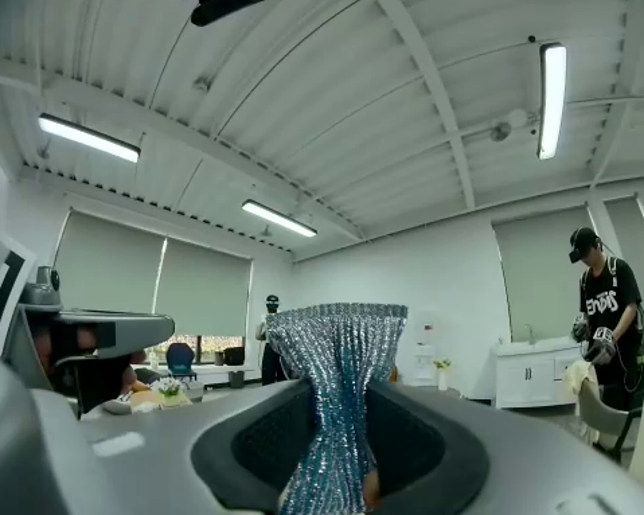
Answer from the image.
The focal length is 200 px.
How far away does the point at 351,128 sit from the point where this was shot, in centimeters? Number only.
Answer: 174.0
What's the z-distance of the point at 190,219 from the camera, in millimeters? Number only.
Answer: 3238
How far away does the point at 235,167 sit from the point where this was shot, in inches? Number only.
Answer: 78.7
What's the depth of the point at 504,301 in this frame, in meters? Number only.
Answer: 1.923
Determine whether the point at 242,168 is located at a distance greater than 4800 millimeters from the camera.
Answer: No
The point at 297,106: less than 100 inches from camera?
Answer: Yes
